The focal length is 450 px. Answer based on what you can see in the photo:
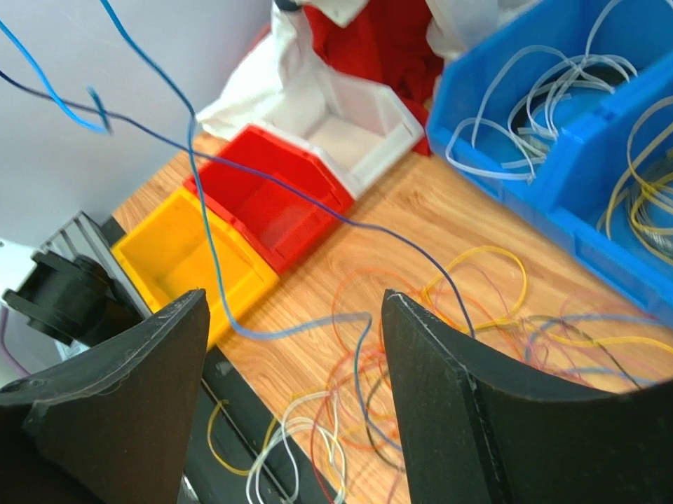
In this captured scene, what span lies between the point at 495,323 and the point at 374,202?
20.1cm

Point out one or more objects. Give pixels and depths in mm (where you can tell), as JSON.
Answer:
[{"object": "red bin", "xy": [274, 205], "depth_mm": 594}, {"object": "blue cable", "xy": [194, 178]}, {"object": "table", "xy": [399, 226], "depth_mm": 512}]

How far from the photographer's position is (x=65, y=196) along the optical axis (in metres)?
0.72

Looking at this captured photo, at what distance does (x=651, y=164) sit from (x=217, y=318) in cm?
43.3

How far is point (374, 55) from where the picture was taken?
524mm

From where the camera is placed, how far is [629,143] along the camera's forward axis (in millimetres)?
382

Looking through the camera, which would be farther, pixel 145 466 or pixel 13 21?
pixel 13 21

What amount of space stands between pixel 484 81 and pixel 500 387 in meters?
0.47

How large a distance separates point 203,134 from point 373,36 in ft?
1.20

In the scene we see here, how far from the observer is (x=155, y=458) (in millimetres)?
94

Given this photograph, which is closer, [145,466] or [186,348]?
[145,466]

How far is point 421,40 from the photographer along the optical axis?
0.57 metres

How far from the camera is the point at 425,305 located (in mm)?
449

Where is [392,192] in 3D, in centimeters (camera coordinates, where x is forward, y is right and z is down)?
(54.2, 6.5, -7.1)

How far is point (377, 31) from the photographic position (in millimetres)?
518

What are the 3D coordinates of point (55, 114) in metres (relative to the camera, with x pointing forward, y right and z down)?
(0.655, -0.432, -0.213)

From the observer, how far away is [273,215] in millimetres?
585

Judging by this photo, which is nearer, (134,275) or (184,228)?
(134,275)
